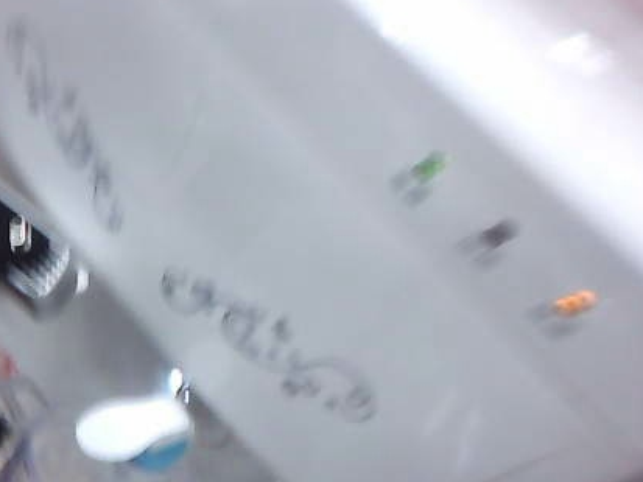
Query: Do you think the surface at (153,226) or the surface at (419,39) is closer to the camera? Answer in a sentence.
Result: The surface at (419,39) is in front.
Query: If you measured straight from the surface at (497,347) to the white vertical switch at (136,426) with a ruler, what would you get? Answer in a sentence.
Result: They're about 0.131 m apart.
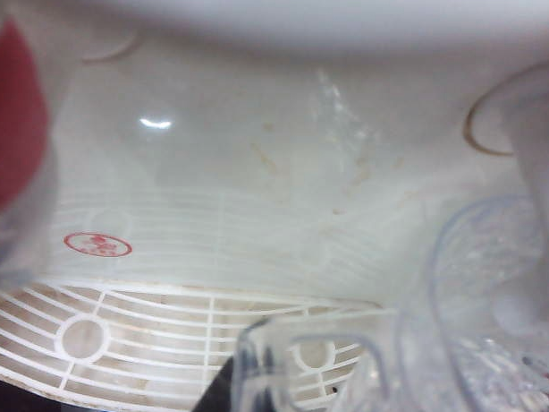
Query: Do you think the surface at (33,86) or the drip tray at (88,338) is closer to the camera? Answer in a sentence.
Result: The surface at (33,86) is in front.
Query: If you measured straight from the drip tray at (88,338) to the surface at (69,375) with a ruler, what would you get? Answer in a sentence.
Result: They're about 0.018 m apart.
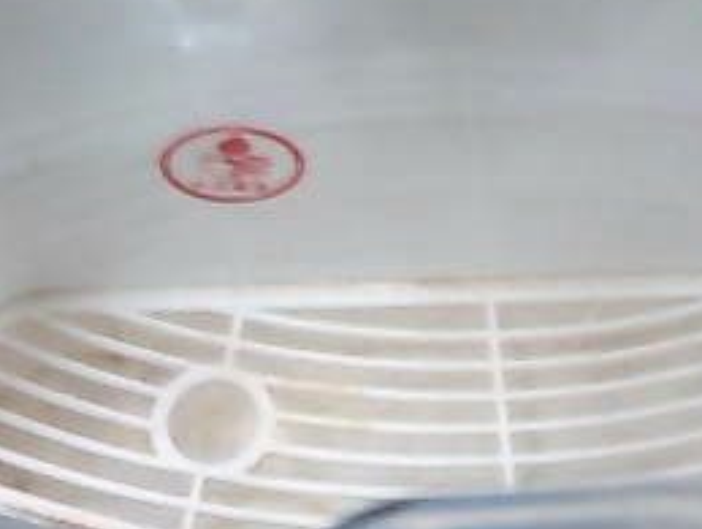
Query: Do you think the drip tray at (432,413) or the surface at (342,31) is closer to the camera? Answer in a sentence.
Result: The surface at (342,31) is in front.
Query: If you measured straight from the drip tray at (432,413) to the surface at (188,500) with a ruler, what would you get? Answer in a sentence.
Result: They're about 0.052 m apart.
